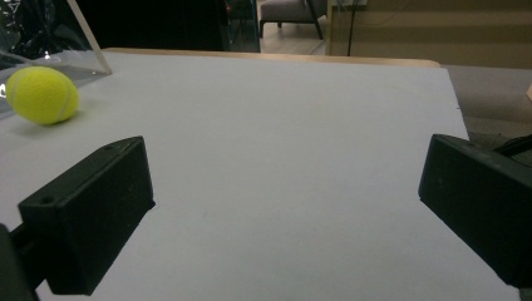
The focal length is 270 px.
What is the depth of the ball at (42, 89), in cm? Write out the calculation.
True size ≈ 6.6 cm
Edge pixels: (42, 67), (42, 124)
Apparent size = 124 - 67 = 57 px
Depth = focal length × true size / apparent size = 270 × 6.6 / 57 = 31.3 cm
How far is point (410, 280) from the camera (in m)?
0.15
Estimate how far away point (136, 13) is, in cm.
137.4
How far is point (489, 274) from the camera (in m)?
0.15
